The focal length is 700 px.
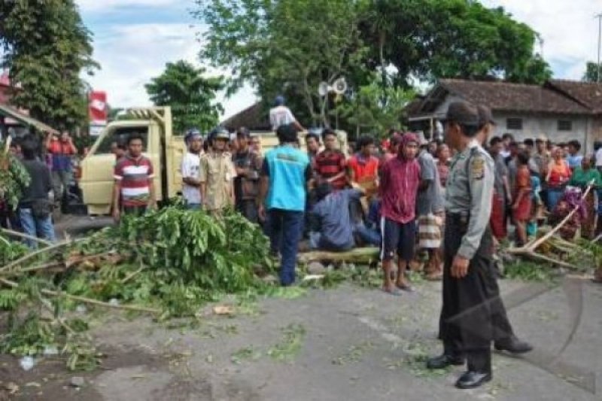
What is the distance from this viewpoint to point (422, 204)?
8258mm

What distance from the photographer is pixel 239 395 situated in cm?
458

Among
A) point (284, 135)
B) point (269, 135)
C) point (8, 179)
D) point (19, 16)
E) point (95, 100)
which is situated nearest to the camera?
point (8, 179)

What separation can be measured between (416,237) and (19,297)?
4629mm

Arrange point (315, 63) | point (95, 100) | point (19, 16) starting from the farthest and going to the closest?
1. point (315, 63)
2. point (19, 16)
3. point (95, 100)

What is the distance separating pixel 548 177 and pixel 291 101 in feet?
65.2

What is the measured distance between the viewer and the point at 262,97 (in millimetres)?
30062

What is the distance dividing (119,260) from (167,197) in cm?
495

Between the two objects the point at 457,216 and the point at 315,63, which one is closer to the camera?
the point at 457,216

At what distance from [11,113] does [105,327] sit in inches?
594

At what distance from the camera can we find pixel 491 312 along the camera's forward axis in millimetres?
4938

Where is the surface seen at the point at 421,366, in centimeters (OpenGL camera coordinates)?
(88, -121, -511)

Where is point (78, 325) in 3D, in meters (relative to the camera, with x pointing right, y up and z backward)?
(-1.86, -1.04, -5.84)

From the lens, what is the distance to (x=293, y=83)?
29.0 metres

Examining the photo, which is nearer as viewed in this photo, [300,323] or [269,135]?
[300,323]

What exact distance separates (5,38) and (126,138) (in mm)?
14296

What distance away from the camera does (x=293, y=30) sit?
2705cm

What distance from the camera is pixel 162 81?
30.8 m

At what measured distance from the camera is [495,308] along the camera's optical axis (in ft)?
16.3

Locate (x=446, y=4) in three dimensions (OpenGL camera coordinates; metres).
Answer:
(6.63, 8.91, -31.84)

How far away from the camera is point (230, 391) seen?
4.64 meters

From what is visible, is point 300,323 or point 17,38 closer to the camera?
point 300,323

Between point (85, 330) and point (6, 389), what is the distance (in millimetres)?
1250
